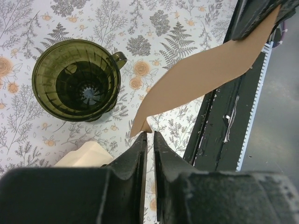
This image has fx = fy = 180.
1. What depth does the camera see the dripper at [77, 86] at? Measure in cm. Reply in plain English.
As far as I can tell, the dripper at [77, 86] is 28.9 cm from the camera.
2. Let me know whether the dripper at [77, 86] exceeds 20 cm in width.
no
